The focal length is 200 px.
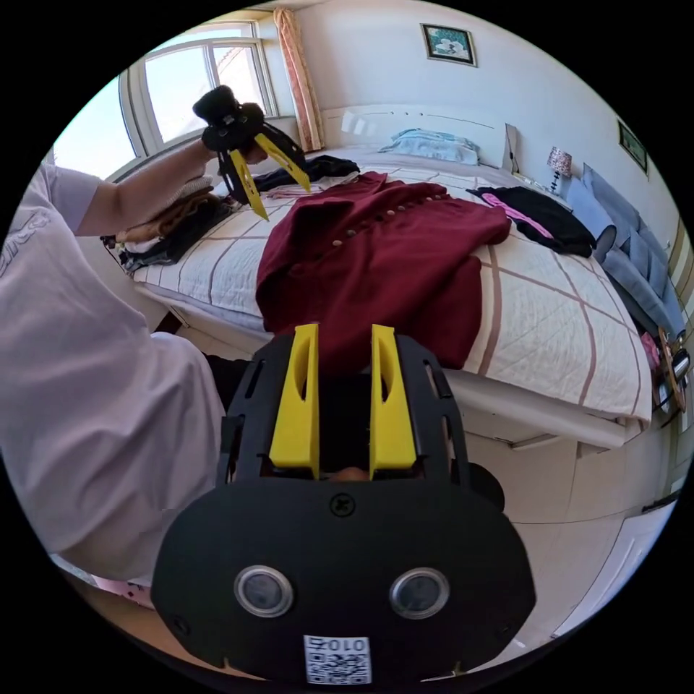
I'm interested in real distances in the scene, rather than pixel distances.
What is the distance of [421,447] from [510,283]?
31.3 cm

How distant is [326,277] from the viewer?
0.281 metres

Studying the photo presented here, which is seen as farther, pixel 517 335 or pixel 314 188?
pixel 314 188

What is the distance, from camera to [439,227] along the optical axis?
30.8 centimetres

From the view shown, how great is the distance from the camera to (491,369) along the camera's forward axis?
0.227m

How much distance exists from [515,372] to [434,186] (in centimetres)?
51.1

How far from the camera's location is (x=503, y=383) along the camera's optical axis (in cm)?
23.3

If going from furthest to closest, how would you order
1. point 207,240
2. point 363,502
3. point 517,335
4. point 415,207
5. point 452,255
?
point 207,240
point 415,207
point 452,255
point 517,335
point 363,502

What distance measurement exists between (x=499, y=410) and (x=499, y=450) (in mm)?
554

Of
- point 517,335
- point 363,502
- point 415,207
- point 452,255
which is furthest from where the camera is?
point 415,207

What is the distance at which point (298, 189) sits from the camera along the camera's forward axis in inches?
20.29

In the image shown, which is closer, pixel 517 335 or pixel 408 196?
pixel 517 335

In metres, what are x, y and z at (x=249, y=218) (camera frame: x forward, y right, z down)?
(0.484, -0.288, -0.403)

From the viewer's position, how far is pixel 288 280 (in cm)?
28.5

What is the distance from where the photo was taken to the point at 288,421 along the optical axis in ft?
0.228

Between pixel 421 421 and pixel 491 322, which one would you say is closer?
pixel 421 421

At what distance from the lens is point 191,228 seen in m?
0.461

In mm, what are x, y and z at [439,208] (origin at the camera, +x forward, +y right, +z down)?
(366, 216, -334)

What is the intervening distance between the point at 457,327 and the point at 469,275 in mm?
85

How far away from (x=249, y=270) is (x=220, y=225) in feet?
1.276

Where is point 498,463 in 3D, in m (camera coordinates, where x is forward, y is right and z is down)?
(0.570, 0.578, 0.417)

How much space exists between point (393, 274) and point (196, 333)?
4.569ft

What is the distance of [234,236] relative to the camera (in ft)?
1.405
